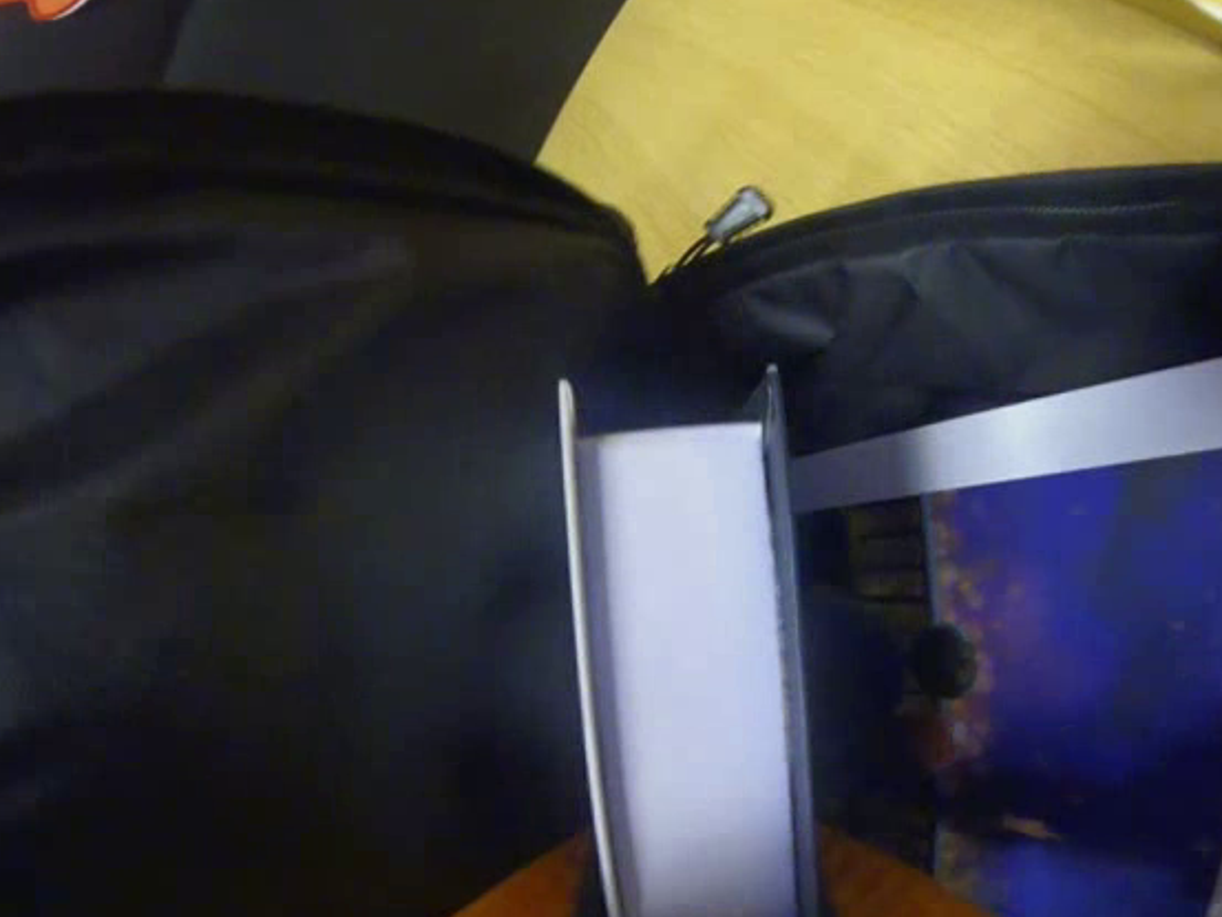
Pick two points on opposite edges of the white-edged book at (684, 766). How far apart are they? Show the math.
Actual span ≈ 3.6 cm
Edges: (589, 774), (805, 758)
Span in pixels = √((805 - 589)² + (774 - 758)²) = 217 px
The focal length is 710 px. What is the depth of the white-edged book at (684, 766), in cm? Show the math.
Distance = focal length × actual span / span in pixels = 710 × 3.6 / 217 = 11.8 cm
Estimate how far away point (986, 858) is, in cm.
15.2
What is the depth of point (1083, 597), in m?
0.132
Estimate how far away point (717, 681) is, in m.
0.114
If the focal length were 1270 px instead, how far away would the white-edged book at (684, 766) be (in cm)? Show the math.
Distance = focal length × actual span / span in pixels = 1270 × 3.6 / 217 = 21.1 cm
